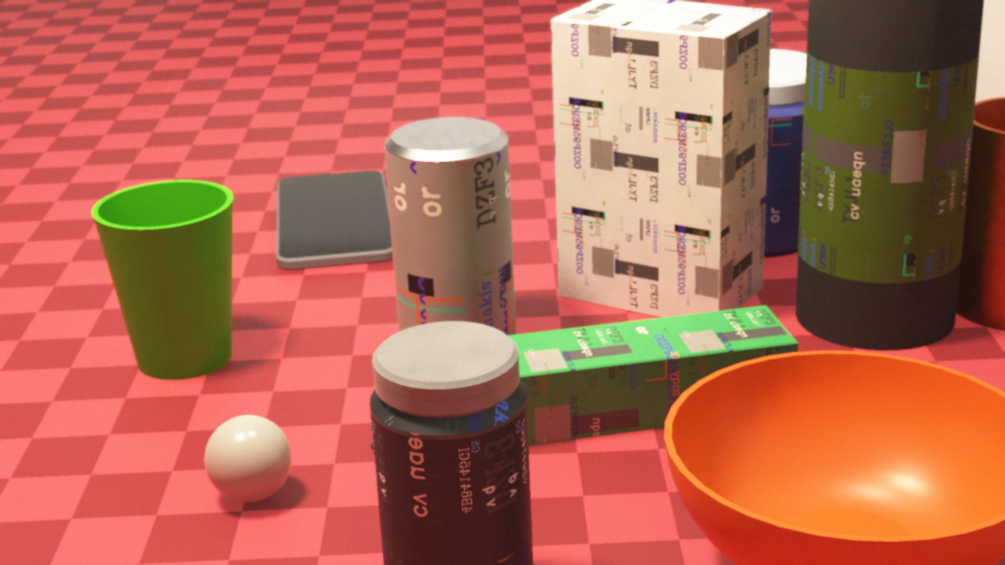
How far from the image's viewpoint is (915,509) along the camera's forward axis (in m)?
0.648

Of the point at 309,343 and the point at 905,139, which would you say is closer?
the point at 905,139

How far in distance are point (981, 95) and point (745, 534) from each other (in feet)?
1.654

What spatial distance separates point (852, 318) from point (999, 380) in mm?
82

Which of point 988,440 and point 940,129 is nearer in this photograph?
point 988,440

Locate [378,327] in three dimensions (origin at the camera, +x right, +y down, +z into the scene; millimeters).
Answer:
(-71, 26, 856)

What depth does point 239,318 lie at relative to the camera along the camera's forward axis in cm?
87.6

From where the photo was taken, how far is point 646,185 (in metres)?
0.824

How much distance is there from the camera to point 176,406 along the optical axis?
77.7 centimetres

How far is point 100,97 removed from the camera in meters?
1.320

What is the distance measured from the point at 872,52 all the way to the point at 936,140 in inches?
2.31

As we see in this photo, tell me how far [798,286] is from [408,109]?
0.503m

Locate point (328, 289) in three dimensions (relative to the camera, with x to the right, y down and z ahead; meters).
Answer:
(-0.107, 0.004, 0.909)

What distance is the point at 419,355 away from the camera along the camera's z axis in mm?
566

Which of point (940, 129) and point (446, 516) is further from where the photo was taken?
point (940, 129)

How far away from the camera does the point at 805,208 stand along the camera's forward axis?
80.8cm

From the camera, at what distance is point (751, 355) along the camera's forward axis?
2.386 ft
